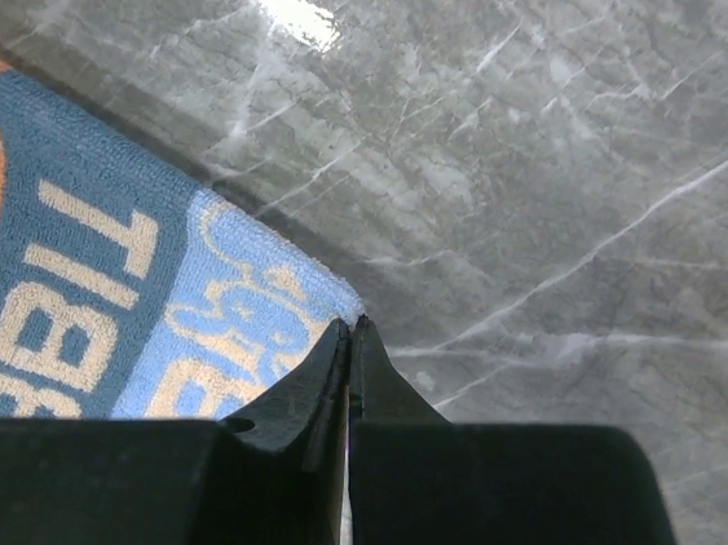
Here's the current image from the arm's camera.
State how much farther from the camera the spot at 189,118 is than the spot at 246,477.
About 4.9 in.
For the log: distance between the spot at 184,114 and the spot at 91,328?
About 3.0 in.
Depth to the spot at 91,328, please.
About 6.5 in.
